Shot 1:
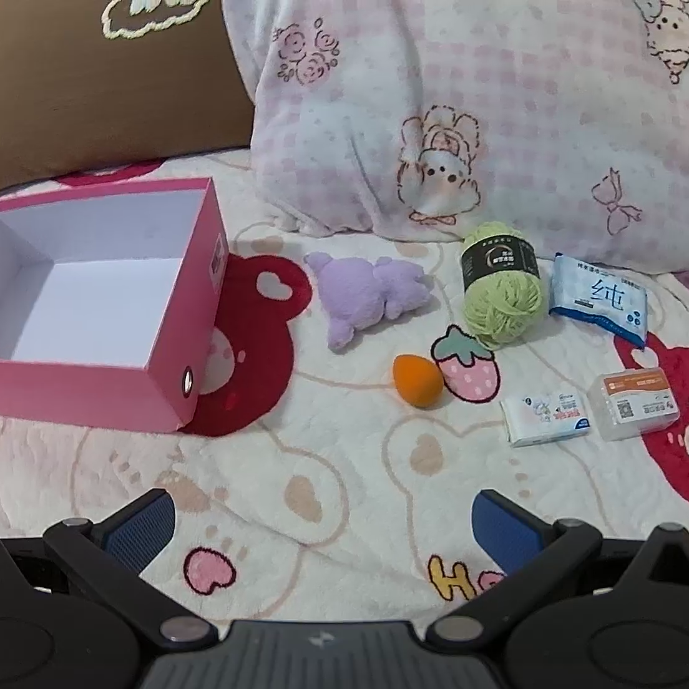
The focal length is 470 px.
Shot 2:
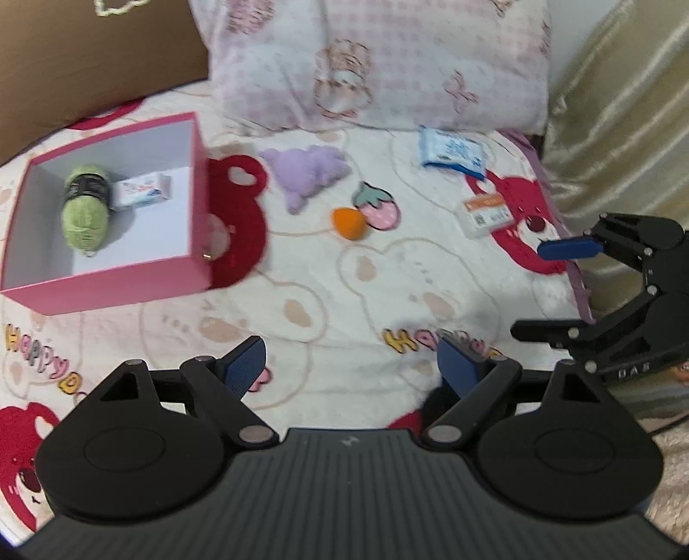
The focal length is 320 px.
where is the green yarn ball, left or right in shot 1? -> right
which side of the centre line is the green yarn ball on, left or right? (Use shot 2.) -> left
